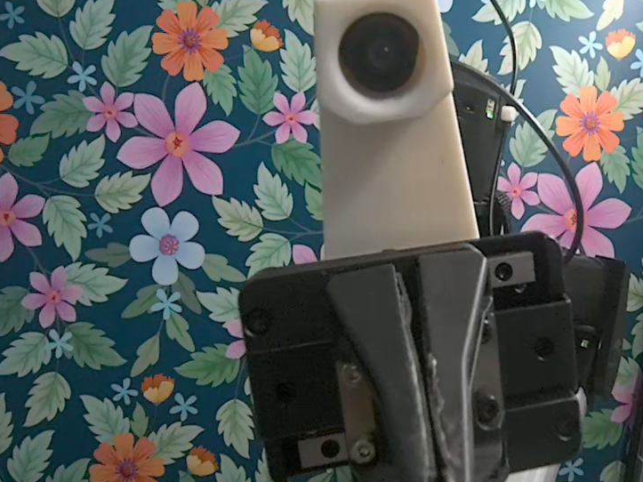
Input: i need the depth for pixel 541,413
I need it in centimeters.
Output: approximately 18.2 centimeters
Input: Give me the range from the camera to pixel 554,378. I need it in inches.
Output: approximately 7.4 inches
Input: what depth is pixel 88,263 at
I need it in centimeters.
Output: approximately 82.9 centimeters
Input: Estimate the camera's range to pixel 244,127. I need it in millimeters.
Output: approximately 783 millimeters
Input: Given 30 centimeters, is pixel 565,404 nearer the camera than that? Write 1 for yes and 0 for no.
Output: 1
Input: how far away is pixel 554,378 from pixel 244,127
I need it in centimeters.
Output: approximately 64.1 centimeters
